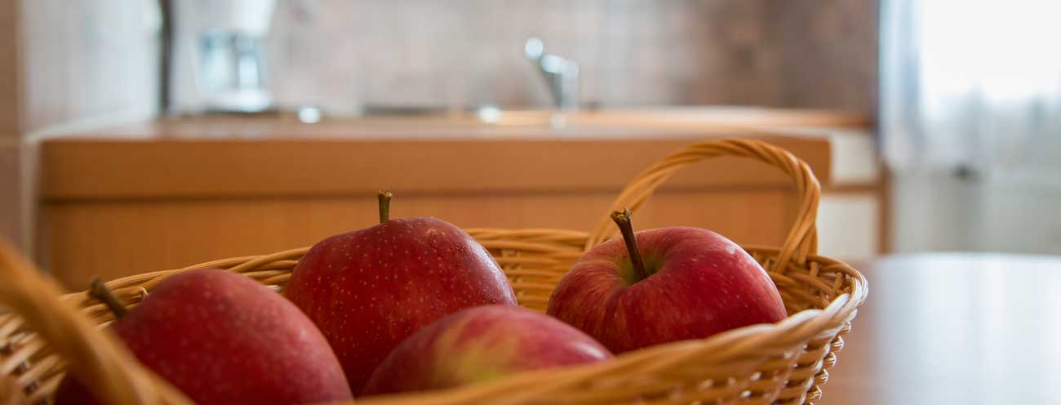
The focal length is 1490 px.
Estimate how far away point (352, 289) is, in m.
0.53
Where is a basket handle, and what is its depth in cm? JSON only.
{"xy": [730, 148], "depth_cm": 63.6}
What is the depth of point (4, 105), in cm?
91.1
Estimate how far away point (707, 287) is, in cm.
53.3
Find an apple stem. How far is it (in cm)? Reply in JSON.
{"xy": [630, 242], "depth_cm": 55.9}
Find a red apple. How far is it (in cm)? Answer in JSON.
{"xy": [481, 350], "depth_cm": 46.0}
